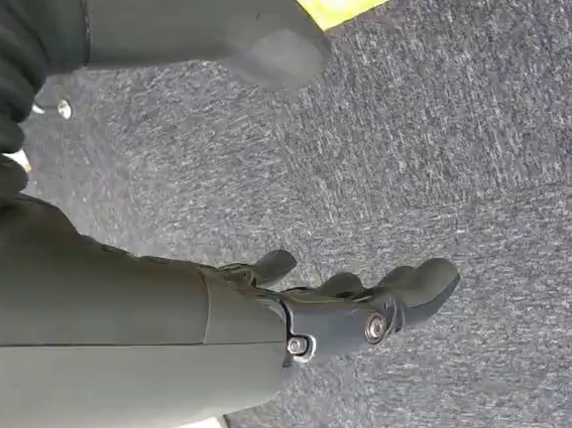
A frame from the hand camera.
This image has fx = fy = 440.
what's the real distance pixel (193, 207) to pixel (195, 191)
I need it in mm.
Looks like 44 mm.
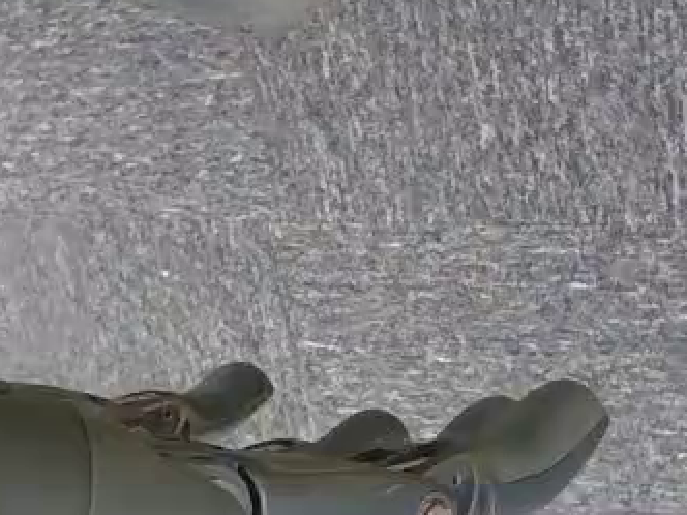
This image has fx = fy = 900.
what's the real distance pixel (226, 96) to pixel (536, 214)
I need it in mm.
Looks like 299 mm.
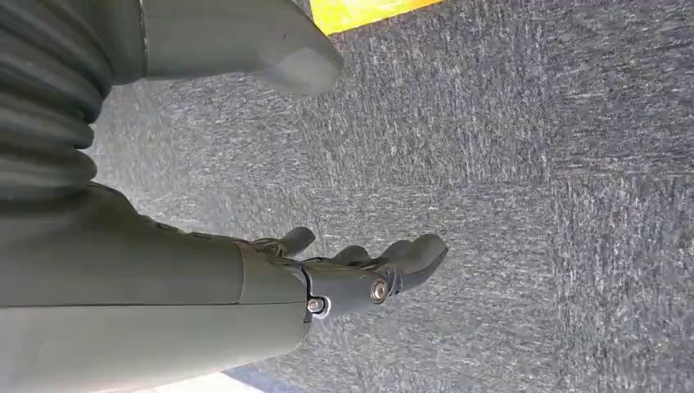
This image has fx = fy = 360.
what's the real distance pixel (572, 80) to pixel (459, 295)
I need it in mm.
Looks like 427 mm.
